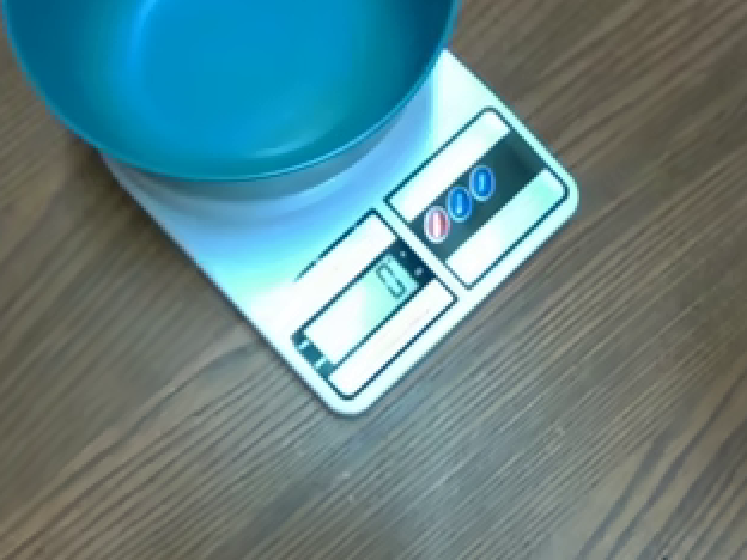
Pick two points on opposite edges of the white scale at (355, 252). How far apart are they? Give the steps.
Physical size ≈ 15.1 cm
Edges: (228, 296), (471, 72)
Size in the image = sqrt((471 - 228)^2 + (296 - 72)^2) = 330 px
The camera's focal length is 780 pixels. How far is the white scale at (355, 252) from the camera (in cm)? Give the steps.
Depth = focal length * physical size / size in the image = 780 * 15.1 / 330 = 35.7 cm
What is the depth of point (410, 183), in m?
0.347
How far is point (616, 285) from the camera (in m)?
0.361
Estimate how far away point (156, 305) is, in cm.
35.9
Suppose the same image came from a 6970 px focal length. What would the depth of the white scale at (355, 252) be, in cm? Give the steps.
Depth = focal length * physical size / size in the image = 6970 * 15.1 / 330 = 318.9 cm
